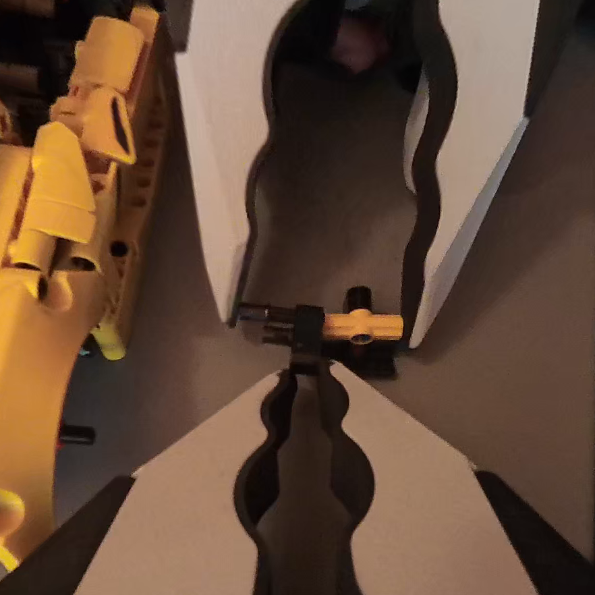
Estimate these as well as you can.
Estimate the distance between the camera and pixel (104, 253).
Answer:
0.139 m
How far away does pixel (456, 198) sit from the point where this was shot?
Answer:
0.148 m
For this image, determine the depth of pixel (535, 372).
Answer:
0.174 m
What's the distance from my viewpoint to pixel (222, 540)?
Answer:
0.075 m
